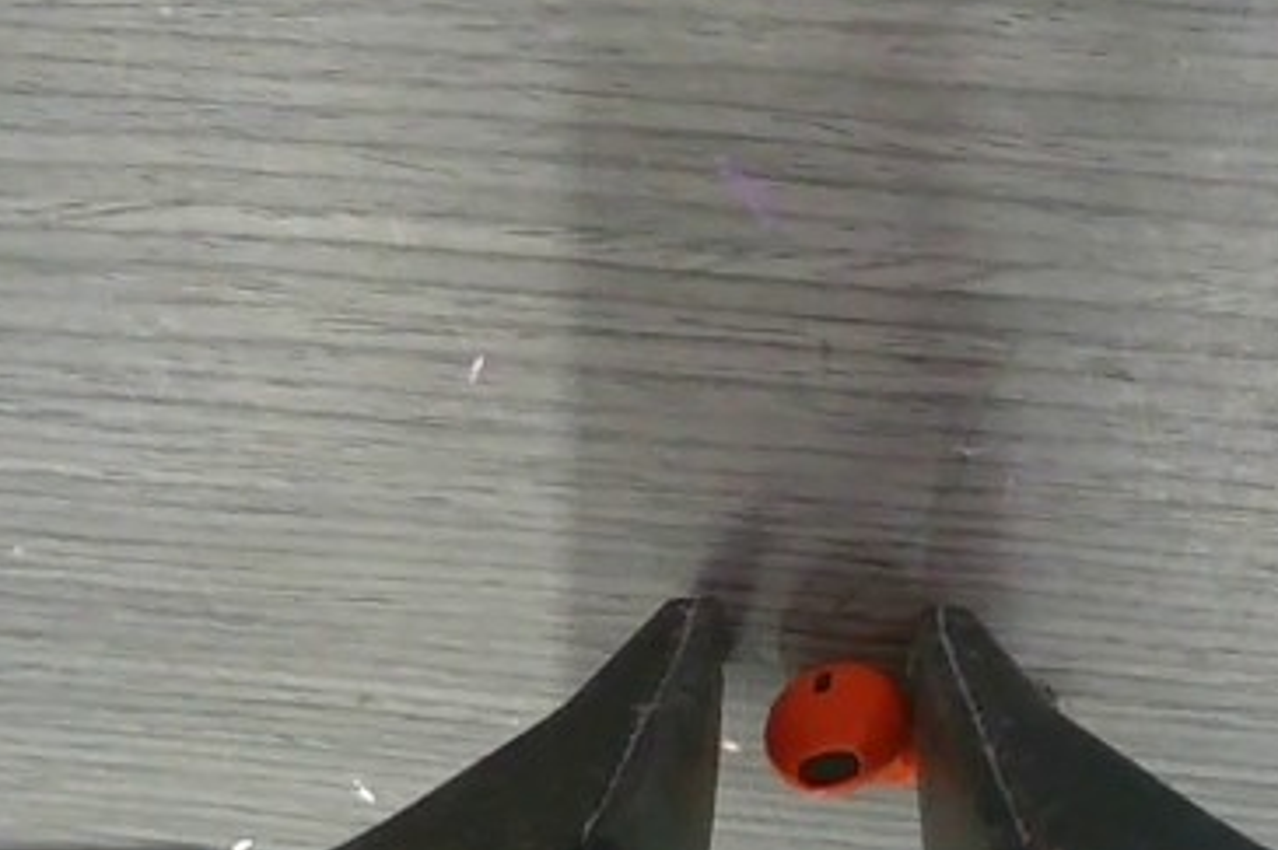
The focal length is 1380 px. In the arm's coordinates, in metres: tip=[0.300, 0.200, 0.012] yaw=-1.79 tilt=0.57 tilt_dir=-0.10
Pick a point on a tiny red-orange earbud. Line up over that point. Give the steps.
Tiny red-orange earbud: at (842, 736)
Spot straight below the gripper: (816, 629)
Offset right in the image ≈ 0.004 m
Offset up in the image ≈ -0.008 m
Image right, in the arm's axes = (cos(yaw), sin(yaw)) = (cos(-1.79), sin(-1.79)) = (-0.217, -0.976)
Image up, in the arm's axes = (-sin(yaw), cos(yaw)) = (0.976, -0.217)
Move = offset right * image right + offset up * image up = 0.004 * (-0.217, -0.976) + (-0.008) * (0.976, -0.217) = (-0.009, -0.002) m
Target = tip + move = (0.300, 0.200) + (-0.009, -0.002) = (0.291, 0.198) m
Distance to move = sqrt((-0.009)^2 + (-0.002)^2) = 0.009 m
Lined up already (within 0.02 m)? 0.009 < 0.02, so yes
